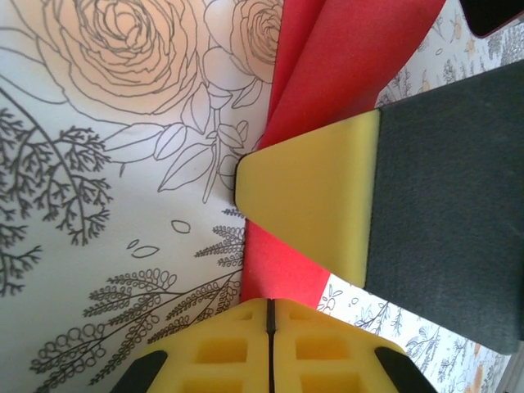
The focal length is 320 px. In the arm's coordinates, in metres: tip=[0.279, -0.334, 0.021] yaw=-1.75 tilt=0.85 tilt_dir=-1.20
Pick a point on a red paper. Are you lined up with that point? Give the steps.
Red paper: pixel (361, 41)
Going straight down, the gripper lands at: (256, 308)
Error right in the image ≈ 0.020 m
Error up in the image ≈ 0.079 m
Image right, in the arm's axes = (cos(yaw), sin(yaw)) = (cos(-1.75), sin(-1.75)) = (-0.178, -0.984)
Image up, in the arm's axes = (-sin(yaw), cos(yaw)) = (0.984, -0.178)
Move = error right × image right + error up × image up = 0.020 × (-0.178, -0.984) + 0.079 × (0.984, -0.178) = (0.074, -0.034) m
Goal = tip + move = (0.279, -0.334) + (0.074, -0.034) = (0.353, -0.368) m
Length of the move = √(0.074² + (-0.034)²) = 0.081 m
Lined up (within 0.02 m)? 0.081 ≥ 0.02, so no
